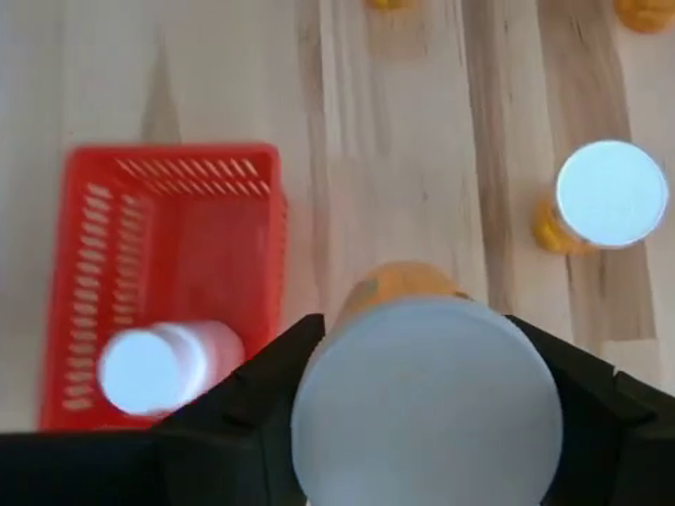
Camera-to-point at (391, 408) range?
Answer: 7.0 centimeters
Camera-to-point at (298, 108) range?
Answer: 28.2 centimeters
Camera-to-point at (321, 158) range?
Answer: 27.6 centimeters
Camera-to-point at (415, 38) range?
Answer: 27.3 centimeters
